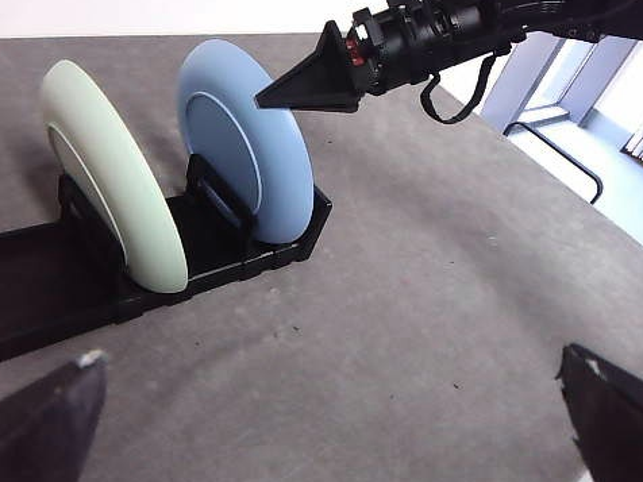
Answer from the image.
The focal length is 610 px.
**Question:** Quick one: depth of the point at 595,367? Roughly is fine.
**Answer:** 4 inches

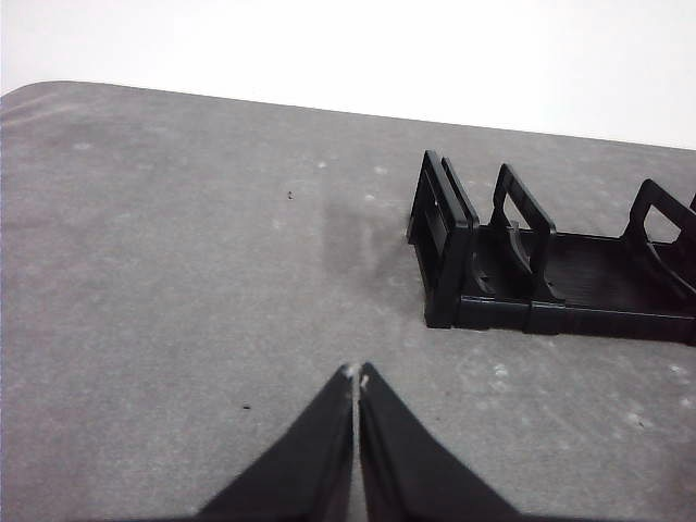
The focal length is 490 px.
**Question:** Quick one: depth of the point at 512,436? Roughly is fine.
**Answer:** 10 inches

